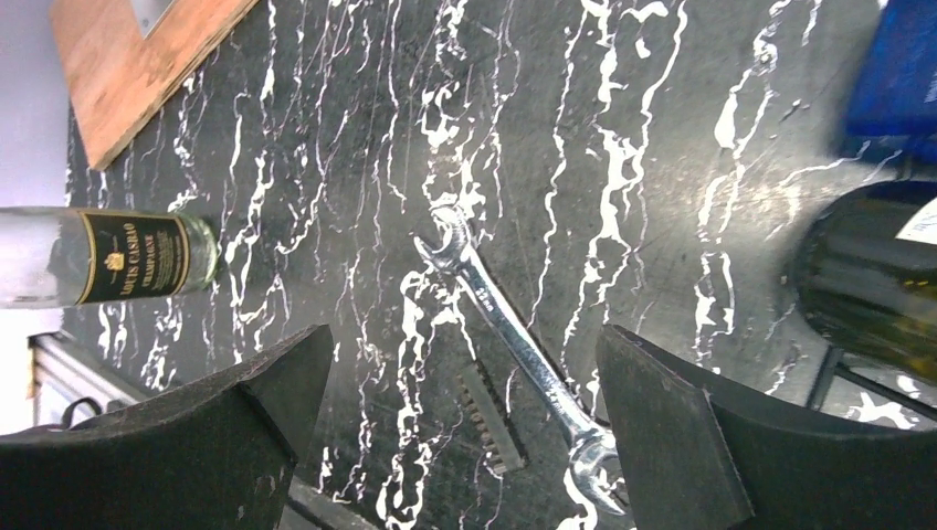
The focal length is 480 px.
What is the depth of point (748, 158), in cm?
24.8
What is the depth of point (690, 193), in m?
0.263
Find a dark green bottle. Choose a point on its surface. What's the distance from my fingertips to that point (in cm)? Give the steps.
Where the fingertips would meet: at (443, 326), depth ≈ 14.9 cm
Dark green bottle: at (873, 287), depth ≈ 17.1 cm
Ahead = object depth - fingertip depth = 17.1 - 14.9 = 2.2 cm
Right of the fingertips ≈ 15.4 cm
Down from the fingertips ≈ -1.1 cm
Total distance = √(ahead² + right² + down²) = √(2.2² + 15.4² + (-1.1)²) = 15.6 cm
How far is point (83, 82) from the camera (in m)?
0.559
